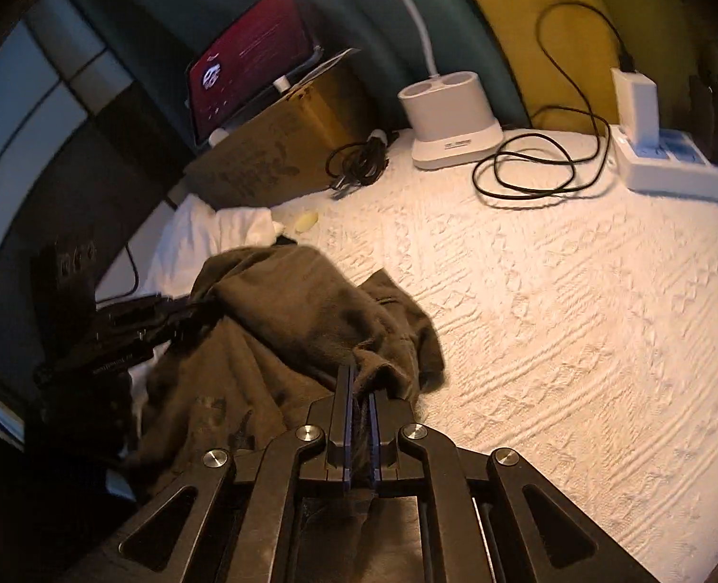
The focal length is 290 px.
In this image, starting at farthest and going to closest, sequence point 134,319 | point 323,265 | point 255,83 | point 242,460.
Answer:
point 255,83
point 134,319
point 323,265
point 242,460

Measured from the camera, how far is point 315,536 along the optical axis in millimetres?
110

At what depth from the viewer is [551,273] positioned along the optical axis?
0.15m

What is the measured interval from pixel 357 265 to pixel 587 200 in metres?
0.19

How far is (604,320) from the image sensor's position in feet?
0.38

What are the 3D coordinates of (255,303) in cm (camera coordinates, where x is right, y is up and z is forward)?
(-6.4, -0.7, 17.4)

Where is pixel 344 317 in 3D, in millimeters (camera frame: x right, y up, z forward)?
(-7, -13, 144)

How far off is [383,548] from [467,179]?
278 mm

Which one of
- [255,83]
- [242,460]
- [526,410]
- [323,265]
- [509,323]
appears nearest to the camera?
[242,460]

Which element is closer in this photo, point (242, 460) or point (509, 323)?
point (242, 460)

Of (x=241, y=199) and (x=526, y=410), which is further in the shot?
(x=241, y=199)

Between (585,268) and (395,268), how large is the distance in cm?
13.5

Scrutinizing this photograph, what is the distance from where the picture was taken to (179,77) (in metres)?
0.35

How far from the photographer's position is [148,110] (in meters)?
0.36

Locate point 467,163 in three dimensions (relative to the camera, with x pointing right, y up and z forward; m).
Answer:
(0.105, 0.125, 0.255)

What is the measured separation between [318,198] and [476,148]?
0.640ft

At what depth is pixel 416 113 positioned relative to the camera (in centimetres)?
27.2

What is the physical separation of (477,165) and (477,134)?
0.06m

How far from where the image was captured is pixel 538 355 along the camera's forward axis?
0.419 feet

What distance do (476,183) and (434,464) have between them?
0.23 m

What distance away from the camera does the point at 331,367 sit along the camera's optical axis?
0.14 m

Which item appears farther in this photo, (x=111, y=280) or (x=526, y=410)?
(x=111, y=280)

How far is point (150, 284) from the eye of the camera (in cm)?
34.8
